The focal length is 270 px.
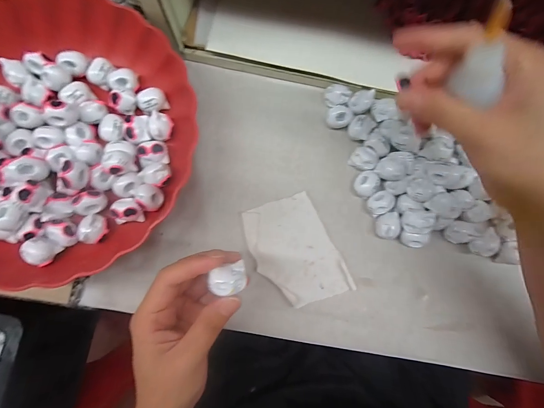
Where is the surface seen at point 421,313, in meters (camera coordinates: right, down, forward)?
(0.141, 0.103, 0.256)

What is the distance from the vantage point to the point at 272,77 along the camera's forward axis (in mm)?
284

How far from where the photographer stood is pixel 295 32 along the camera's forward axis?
28.9cm

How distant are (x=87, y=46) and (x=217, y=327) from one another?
0.966 feet

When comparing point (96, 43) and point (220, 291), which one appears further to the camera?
point (96, 43)

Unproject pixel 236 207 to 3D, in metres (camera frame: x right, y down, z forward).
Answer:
(-0.035, 0.004, 0.263)

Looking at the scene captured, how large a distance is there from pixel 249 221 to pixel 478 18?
0.939 feet

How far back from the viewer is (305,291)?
252 millimetres

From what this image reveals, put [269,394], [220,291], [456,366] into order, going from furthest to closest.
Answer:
[269,394] > [456,366] > [220,291]

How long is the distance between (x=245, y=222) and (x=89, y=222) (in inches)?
5.32

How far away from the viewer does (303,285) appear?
25.4cm

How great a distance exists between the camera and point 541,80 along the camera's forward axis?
134mm

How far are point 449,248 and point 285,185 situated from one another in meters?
0.172

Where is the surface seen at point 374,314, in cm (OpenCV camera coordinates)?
(9.5, 10.3, 25.3)

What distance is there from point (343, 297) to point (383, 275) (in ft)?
0.143

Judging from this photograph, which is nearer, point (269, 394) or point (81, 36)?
point (81, 36)

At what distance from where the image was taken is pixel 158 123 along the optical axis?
0.248 m

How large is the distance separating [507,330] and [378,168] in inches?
7.44

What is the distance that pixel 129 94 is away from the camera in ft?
0.811

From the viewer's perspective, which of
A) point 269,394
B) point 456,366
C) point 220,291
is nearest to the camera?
point 220,291

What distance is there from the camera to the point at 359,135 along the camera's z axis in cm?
26.2

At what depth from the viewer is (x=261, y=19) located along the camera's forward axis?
0.287m

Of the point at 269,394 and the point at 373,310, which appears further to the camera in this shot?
the point at 269,394
